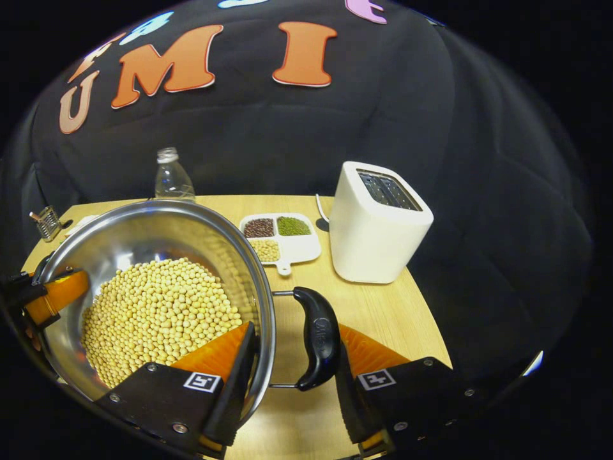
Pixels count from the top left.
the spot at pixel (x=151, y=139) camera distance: 409 mm
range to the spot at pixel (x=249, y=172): 558 mm
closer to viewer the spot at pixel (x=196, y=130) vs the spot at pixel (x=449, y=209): the spot at pixel (x=196, y=130)
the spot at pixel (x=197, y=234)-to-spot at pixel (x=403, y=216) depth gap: 74 mm
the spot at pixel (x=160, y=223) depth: 166 mm
